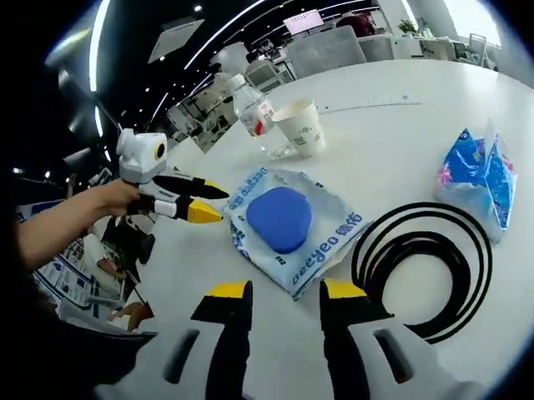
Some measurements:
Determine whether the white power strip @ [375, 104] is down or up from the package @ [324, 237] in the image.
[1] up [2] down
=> 1
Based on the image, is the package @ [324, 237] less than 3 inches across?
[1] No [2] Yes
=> 1
